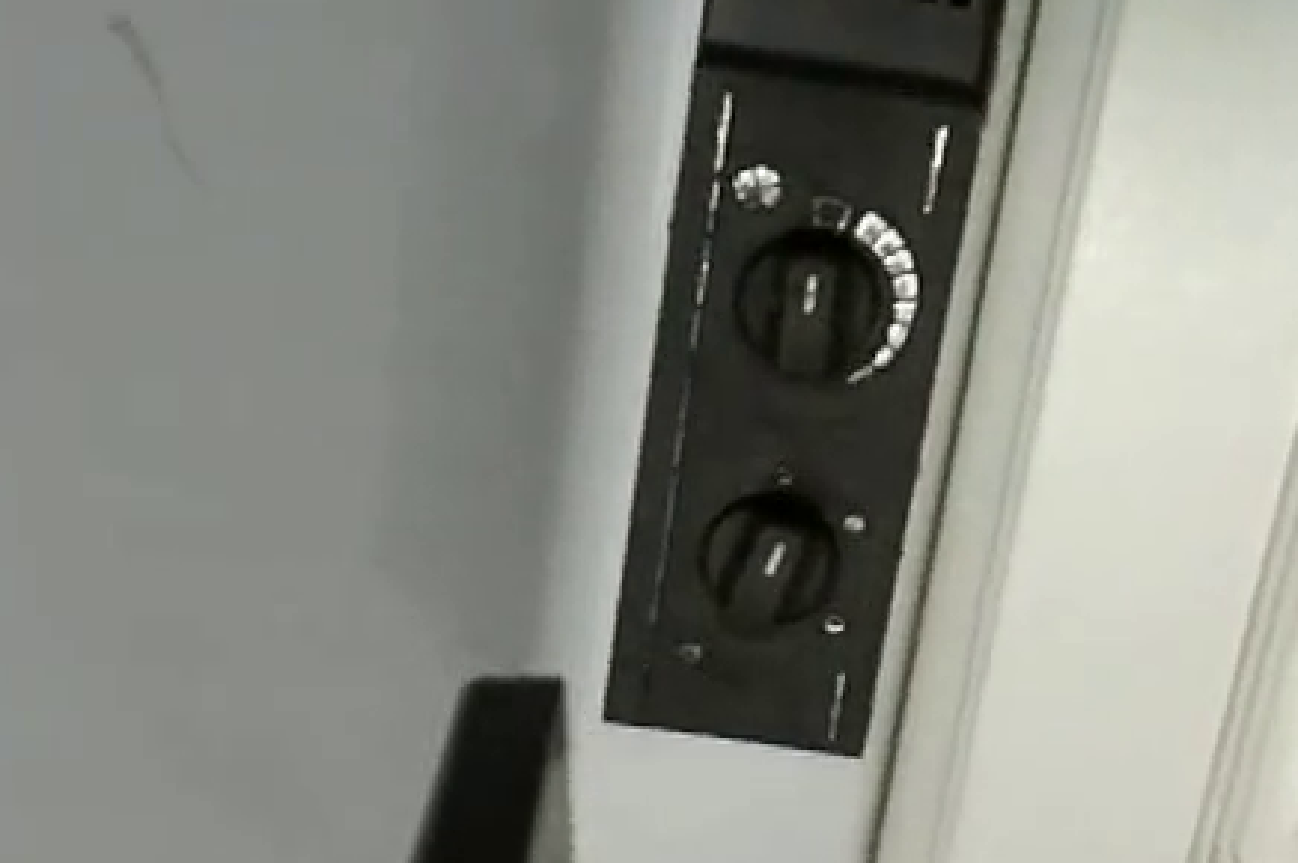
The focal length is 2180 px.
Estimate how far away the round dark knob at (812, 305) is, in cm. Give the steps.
Actual span ~ 2.7 cm
Edge pixels: (739, 305), (891, 305)
Apparent span = 891 - 739 = 152 px
Distance = focal length * actual span / apparent span = 2180 * 2.7 / 152 = 38.7 cm
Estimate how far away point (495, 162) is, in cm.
35.0
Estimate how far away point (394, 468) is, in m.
0.351
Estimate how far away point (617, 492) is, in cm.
39.8
